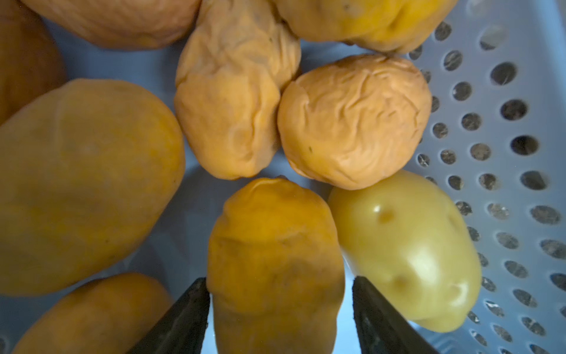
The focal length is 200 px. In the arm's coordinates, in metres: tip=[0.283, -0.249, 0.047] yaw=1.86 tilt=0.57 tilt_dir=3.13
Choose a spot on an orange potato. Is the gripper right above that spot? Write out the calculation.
Orange potato: pixel (276, 245)
Spot straight below the gripper: (280, 288)
Error right in the picture ≈ -0.006 m
Error up in the picture ≈ 0.025 m
Picture right, in the arm's axes = (cos(yaw), sin(yaw)) = (cos(1.86), sin(1.86)) = (-0.285, 0.958)
Picture up, in the arm's axes = (-sin(yaw), cos(yaw)) = (-0.958, -0.285)
Move = error right × picture right + error up × picture up = -0.006 × (-0.285, 0.958) + 0.025 × (-0.958, -0.285) = (-0.022, -0.013) m
Target = tip + move = (0.283, -0.249) + (-0.022, -0.013) = (0.261, -0.262) m
Length of the move = √((-0.022)² + (-0.013)²) = 0.026 m
Lined up (within 0.02 m)? 0.026 ≥ 0.02, so no
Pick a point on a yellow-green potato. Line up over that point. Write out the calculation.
Yellow-green potato: pixel (404, 251)
Spot straight below the gripper: (280, 288)
Error right in the picture ≈ 0.055 m
Error up in the picture ≈ 0.018 m
Picture right, in the arm's axes = (cos(yaw), sin(yaw)) = (cos(1.86), sin(1.86)) = (-0.285, 0.958)
Picture up, in the arm's axes = (-sin(yaw), cos(yaw)) = (-0.958, -0.285)
Move = error right × picture right + error up × picture up = 0.055 × (-0.285, 0.958) + 0.018 × (-0.958, -0.285) = (-0.033, 0.048) m
Target = tip + move = (0.283, -0.249) + (-0.033, 0.048) = (0.250, -0.201) m
Length of the move = √((-0.033)² + 0.048²) = 0.058 m
Already lined up (within 0.02 m)? 0.058 ≥ 0.02, so no
